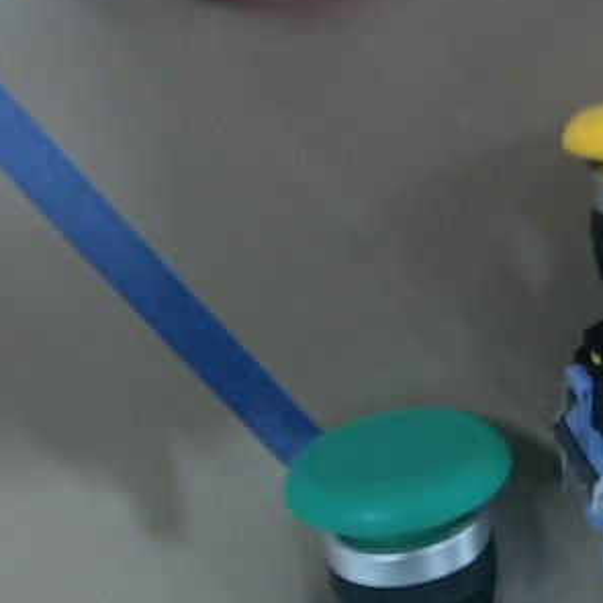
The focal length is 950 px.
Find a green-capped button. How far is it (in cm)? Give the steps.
Position in the image: (395, 475)
Opposite edges: (290, 502), (506, 448)
Apparent size = √((506 − 290)² + (502 − 448)²) = 223 px
Actual size ≈ 3.6 cm
Depth = focal length × actual size / apparent size = 950 × 3.6 / 223 = 15.3 cm
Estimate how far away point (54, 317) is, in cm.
16.7
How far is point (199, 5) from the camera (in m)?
0.155
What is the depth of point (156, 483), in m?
0.177
